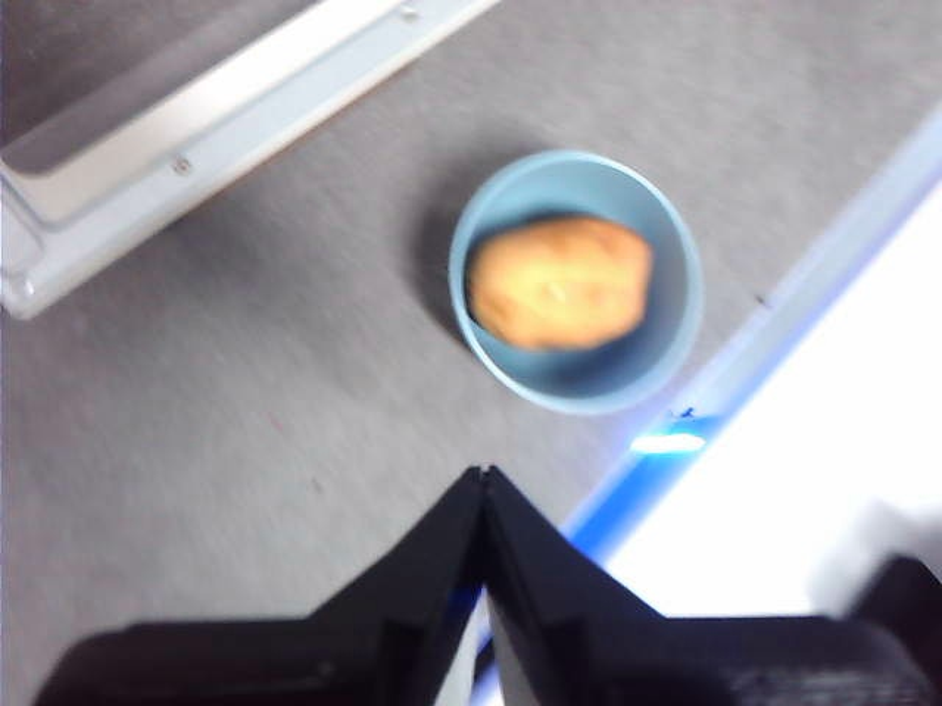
The potato is located 19.0 centimeters from the end effector's fingertips.
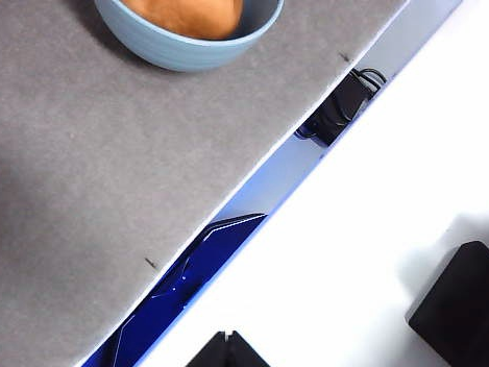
The bowl at x=189, y=50 is located 20.4 centimeters from the end effector's fingertips.
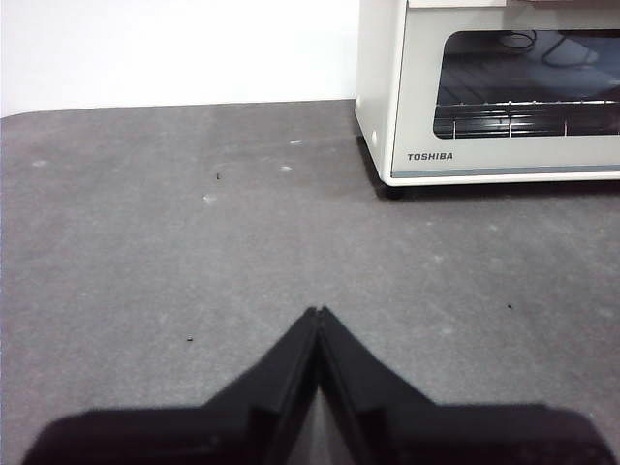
The oven at x=484, y=160 is located 32.6 centimeters from the end effector's fingertips.
